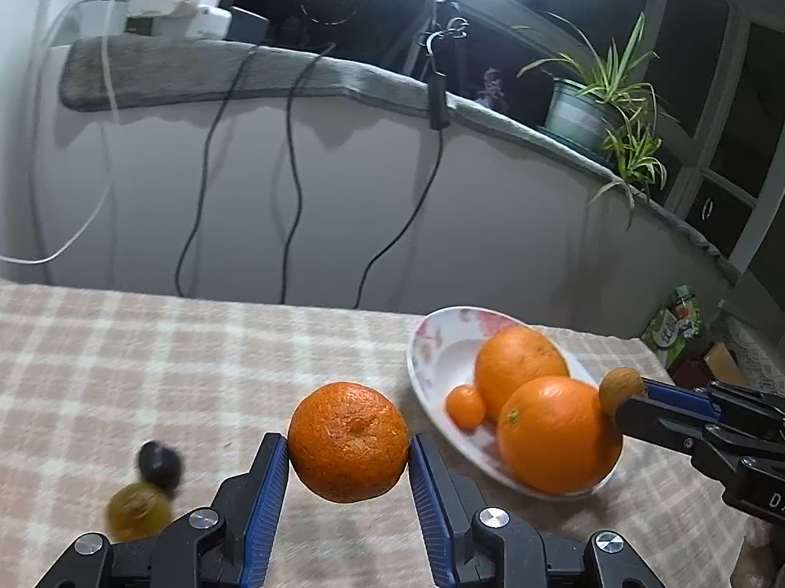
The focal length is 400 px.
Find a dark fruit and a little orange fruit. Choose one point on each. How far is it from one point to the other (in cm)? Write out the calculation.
Dark fruit: pixel (158, 461), depth: about 16.2 cm
Little orange fruit: pixel (347, 435), depth: about 11.0 cm
Difference in the image plane: about 9.2 cm
Depth difference = 16.2 - 11.0 = 5.2 cm
Distance = sqrt(difference in the image plane^2 + depth difference^2) = sqrt(9.2^2 + 5.2^2) = 10.6 cm
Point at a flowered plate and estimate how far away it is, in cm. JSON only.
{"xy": [444, 346], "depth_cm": 28.6}
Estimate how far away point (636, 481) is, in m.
0.253
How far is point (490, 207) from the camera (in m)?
0.488
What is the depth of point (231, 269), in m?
0.477
